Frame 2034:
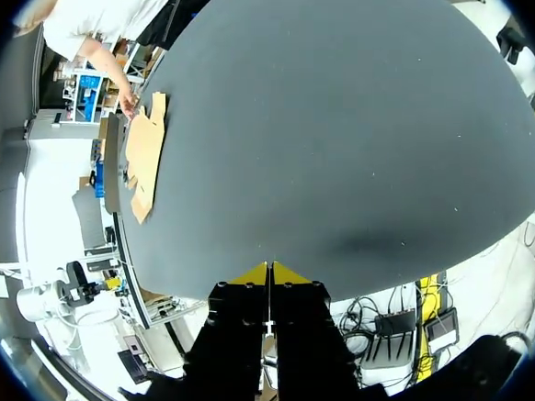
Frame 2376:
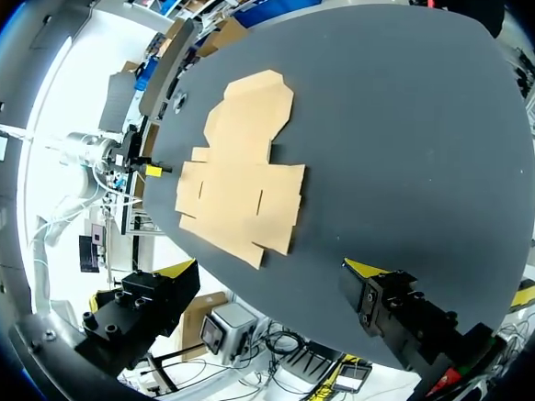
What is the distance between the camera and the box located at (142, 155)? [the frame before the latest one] 48.2 centimeters
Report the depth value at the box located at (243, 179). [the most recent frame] 36.9 centimeters
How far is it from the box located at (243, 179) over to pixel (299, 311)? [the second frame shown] 25.8 centimeters
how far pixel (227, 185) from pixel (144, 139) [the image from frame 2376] 131.1 centimeters
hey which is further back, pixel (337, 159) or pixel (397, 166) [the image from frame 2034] pixel (337, 159)
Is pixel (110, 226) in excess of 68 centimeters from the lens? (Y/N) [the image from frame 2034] Y
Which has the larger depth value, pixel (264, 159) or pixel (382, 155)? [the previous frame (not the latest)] pixel (264, 159)
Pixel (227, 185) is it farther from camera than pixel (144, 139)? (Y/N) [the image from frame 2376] N
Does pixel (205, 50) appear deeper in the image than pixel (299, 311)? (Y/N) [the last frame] Y
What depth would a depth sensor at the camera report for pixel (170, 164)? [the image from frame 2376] 60.2 centimeters
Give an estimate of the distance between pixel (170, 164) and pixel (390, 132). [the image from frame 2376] 63.6 centimeters
